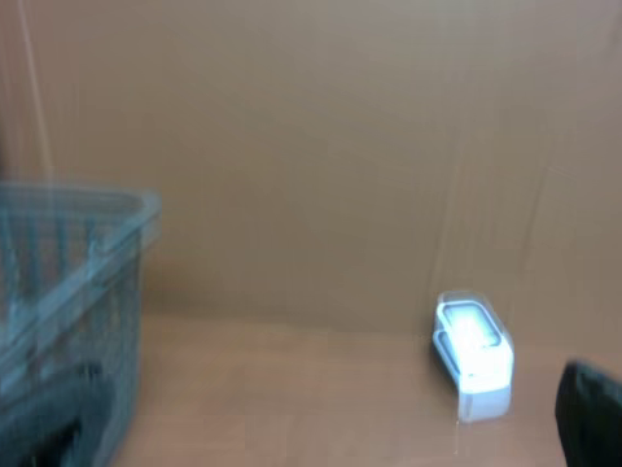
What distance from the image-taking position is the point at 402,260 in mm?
680

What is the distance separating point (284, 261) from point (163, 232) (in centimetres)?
20.3

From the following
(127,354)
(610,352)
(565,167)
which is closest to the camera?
(127,354)

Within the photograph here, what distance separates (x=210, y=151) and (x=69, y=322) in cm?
36.9

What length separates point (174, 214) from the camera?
68.8cm

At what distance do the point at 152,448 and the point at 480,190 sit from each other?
579 mm

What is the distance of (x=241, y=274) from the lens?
71.4 cm

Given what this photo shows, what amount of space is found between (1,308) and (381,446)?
0.51 m

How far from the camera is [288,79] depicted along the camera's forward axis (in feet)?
1.98

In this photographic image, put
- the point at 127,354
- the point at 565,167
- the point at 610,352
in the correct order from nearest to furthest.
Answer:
the point at 127,354
the point at 565,167
the point at 610,352

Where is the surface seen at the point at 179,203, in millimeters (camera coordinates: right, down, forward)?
(-209, -48, 681)

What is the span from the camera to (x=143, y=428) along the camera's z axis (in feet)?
1.86

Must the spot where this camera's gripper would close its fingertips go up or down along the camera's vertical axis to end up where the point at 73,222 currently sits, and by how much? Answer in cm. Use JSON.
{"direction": "up", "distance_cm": 4.6}

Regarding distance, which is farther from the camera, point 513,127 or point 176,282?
point 176,282

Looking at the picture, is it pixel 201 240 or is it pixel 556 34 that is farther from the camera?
pixel 201 240

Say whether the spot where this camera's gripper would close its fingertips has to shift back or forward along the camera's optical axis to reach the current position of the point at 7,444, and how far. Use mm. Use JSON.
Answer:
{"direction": "back", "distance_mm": 29}

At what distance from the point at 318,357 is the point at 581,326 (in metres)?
0.46

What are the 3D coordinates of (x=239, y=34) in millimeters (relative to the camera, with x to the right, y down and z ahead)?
(-99, -277, 589)

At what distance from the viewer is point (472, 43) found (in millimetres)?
567

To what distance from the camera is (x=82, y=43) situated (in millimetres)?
607

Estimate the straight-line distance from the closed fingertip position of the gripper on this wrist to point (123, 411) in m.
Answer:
0.49

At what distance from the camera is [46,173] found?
67.6 centimetres

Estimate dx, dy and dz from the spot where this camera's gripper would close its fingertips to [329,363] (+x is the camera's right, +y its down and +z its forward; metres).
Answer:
(0.030, 0.190, 0.625)

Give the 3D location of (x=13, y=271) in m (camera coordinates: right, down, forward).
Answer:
(-0.352, 0.046, 0.511)

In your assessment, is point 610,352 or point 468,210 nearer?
point 468,210

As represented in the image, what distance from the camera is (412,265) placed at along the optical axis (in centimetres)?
68.2

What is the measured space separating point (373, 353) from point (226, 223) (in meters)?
0.34
